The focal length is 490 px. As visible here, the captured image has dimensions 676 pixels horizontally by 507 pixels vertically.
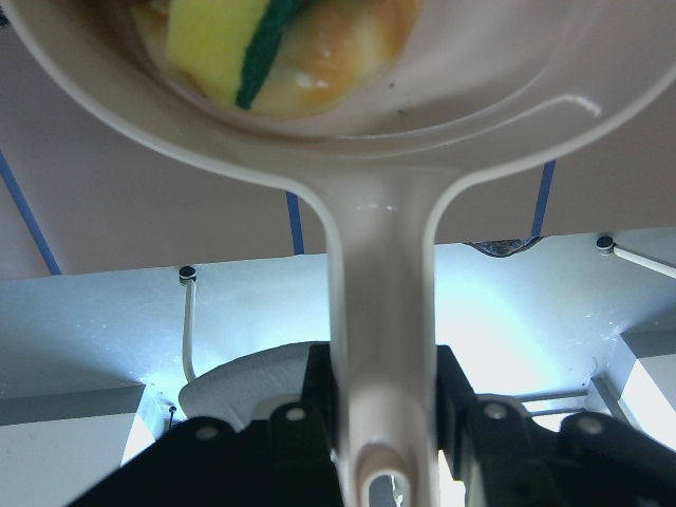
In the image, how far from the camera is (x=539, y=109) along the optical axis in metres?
0.18

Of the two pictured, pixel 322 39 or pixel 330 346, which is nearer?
pixel 330 346

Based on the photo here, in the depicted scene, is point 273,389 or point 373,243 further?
point 273,389

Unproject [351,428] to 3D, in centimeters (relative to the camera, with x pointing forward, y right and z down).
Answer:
(13.3, 0.1, 4.8)

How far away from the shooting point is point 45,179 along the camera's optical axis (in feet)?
1.39

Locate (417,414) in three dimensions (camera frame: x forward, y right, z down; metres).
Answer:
(0.133, 0.019, 0.044)

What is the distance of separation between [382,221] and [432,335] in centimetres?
3.5

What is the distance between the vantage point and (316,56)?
0.18 metres

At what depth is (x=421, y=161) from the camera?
15.4cm

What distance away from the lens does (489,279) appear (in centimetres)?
164.3

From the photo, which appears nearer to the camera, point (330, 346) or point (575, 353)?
point (330, 346)

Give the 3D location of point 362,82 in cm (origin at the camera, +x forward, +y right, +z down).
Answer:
(18.6, 0.6, -6.4)

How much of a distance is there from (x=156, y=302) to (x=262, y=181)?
1547 millimetres

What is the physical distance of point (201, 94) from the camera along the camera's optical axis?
18.1 cm

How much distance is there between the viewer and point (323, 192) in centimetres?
14.1

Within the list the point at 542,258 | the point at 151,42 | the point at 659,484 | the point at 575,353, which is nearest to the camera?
the point at 659,484

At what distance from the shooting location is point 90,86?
0.14 m

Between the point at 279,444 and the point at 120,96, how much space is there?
115 millimetres

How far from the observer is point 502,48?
0.19m

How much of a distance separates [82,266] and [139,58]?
365 mm

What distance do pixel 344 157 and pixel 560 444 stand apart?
0.343 feet

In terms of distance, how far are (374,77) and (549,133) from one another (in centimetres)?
6.9

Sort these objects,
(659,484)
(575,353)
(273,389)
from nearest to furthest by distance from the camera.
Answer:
(659,484), (273,389), (575,353)
